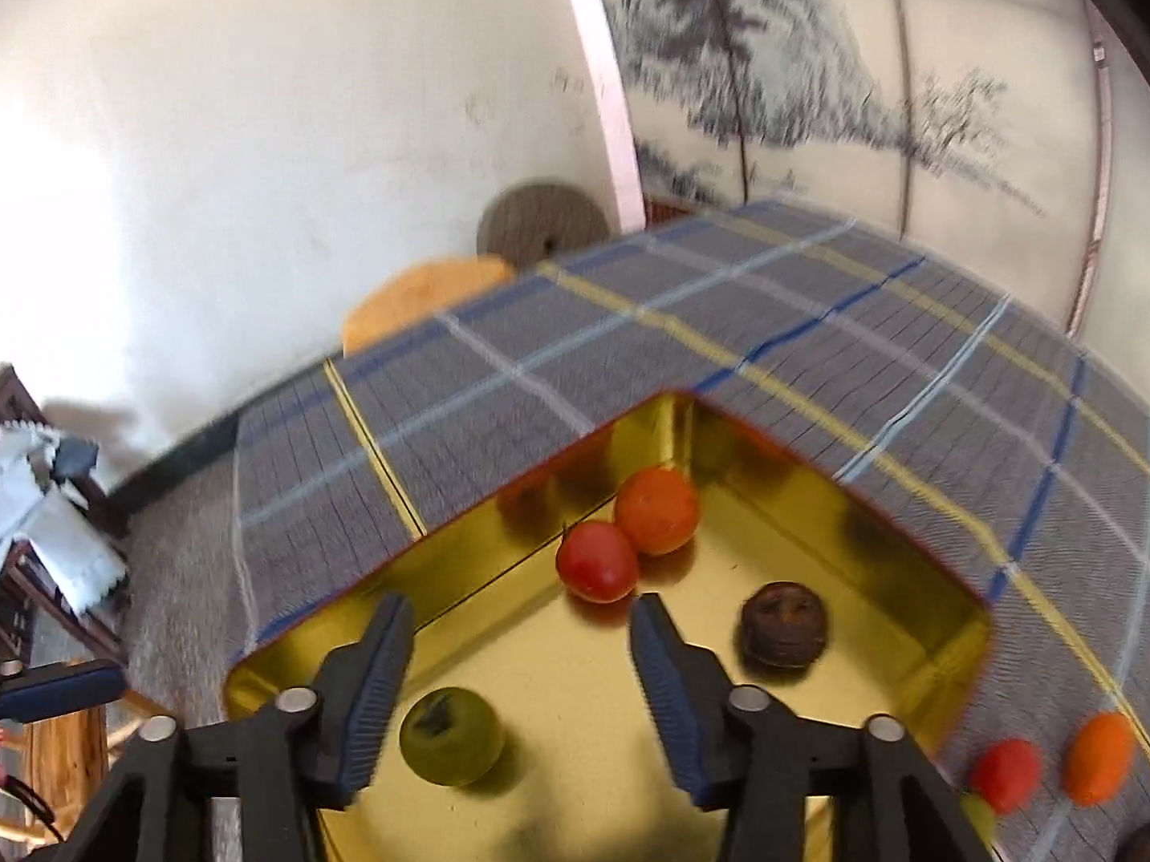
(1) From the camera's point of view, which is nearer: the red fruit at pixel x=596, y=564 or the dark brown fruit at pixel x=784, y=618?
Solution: the dark brown fruit
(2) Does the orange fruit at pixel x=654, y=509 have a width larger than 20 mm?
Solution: yes
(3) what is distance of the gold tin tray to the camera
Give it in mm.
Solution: ~132 mm
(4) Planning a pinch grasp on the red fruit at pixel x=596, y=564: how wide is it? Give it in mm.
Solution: ~32 mm
